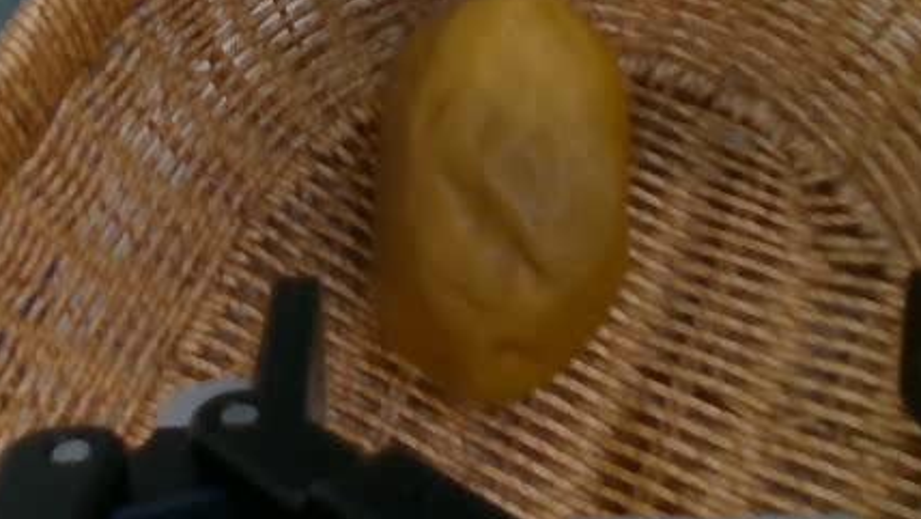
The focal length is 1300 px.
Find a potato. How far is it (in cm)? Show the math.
Location: (502, 188)
Edge pixels: (376, 193), (626, 199)
Size in the image = √((626 − 376)² + (199 − 193)²) = 250 px
Physical size ≈ 5.3 cm
Distance = focal length × physical size ÷ size in the image = 1300 × 5.3 ÷ 250 = 27.6 cm
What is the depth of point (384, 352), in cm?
30.7
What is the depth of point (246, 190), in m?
0.324
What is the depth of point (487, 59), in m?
0.275
